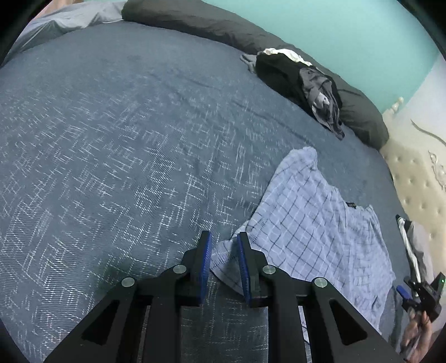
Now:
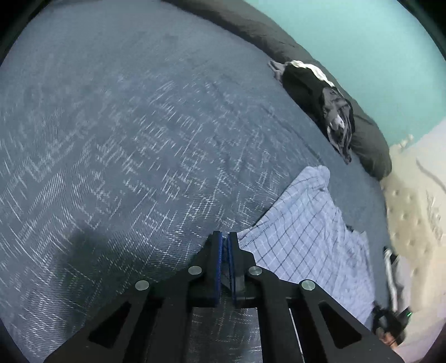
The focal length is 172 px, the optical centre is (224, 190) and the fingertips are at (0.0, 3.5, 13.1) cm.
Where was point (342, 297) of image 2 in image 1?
[356, 278]
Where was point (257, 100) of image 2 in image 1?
[228, 97]
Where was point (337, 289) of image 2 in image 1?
[349, 271]
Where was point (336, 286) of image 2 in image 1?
[348, 268]
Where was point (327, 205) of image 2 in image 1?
[321, 186]
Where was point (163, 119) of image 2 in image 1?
[129, 140]
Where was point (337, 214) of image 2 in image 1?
[333, 193]
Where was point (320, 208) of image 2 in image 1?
[315, 190]
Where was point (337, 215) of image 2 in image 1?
[334, 195]
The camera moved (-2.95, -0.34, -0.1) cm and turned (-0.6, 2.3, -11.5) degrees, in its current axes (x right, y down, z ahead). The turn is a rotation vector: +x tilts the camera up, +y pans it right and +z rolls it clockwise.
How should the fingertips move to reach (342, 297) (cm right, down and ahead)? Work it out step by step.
Same point in image 1: (356, 278)
Lens distortion: too large to triangulate
Estimated depth ≈ 17.6 cm
Right of the camera ≈ 17.9 cm
Down from the camera ≈ 16.2 cm
Offset = (right, down, depth) - fingertips = (17.9, 16.2, 17.6) - (0.0, 3.5, 13.1) = (17.9, 12.7, 4.5) cm
Would closing now pinch that exact spot? no
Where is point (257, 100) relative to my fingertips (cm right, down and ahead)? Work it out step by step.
Same point in image 1: (228, 97)
Lens distortion: too large to triangulate
Estimated depth ≈ 26.6 cm
Right of the camera ≈ 5.8 cm
Down from the camera ≈ -15.6 cm
Offset = (right, down, depth) - fingertips = (5.8, -15.6, 26.6) - (0.0, 3.5, 13.1) = (5.8, -19.1, 13.5) cm
Would closing now pinch that exact spot? no
